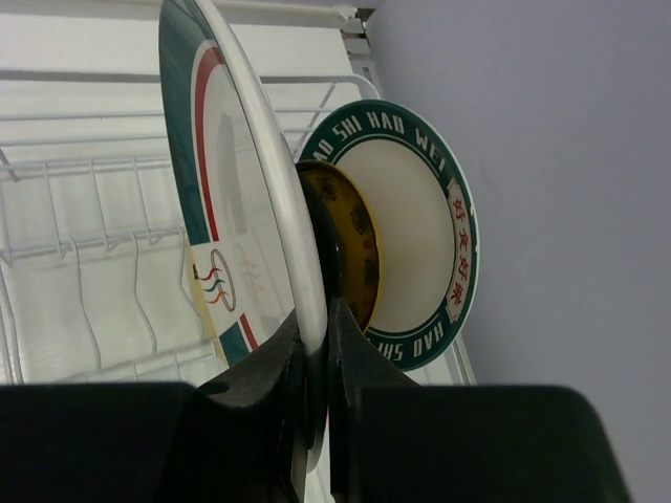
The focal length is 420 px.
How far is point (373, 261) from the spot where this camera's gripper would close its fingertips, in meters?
0.14

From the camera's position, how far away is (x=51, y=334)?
0.995 ft

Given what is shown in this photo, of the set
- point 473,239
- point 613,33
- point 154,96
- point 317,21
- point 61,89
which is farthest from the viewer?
point 317,21

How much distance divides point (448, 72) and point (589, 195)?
0.20 metres

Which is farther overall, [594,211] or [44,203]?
[594,211]

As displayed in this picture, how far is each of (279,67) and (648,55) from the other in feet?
1.08

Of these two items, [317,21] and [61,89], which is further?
[317,21]

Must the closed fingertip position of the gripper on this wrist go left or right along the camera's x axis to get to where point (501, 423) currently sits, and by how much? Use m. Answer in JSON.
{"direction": "right", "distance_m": 0.018}

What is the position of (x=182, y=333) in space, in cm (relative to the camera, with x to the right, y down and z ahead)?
(-12.9, 6.6, 34.3)

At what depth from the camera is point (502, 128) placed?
0.41 meters

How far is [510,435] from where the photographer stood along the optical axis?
0.103 ft

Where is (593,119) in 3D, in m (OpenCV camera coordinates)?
(0.210, -0.110, 0.335)

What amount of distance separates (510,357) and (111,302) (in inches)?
15.72

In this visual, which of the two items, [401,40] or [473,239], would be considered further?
[401,40]

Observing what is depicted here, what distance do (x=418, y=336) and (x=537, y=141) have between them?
8.83 inches

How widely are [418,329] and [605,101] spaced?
236 millimetres

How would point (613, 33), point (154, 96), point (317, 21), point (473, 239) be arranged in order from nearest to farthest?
point (473, 239), point (613, 33), point (154, 96), point (317, 21)

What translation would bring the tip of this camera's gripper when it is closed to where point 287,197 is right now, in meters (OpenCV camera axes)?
(-0.007, -0.033, -0.047)

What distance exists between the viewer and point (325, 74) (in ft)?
1.54

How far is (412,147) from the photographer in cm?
27.4

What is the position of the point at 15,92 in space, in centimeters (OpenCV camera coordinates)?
(-25.9, -13.0, 32.9)

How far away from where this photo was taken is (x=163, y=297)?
343 mm

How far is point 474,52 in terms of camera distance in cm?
41.7

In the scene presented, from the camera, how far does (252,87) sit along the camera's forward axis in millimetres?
103

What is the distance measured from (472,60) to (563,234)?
0.20 m

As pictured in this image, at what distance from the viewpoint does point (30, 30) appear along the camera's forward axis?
34.4cm

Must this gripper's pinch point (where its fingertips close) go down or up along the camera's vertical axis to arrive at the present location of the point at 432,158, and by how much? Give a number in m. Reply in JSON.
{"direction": "up", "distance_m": 0.079}
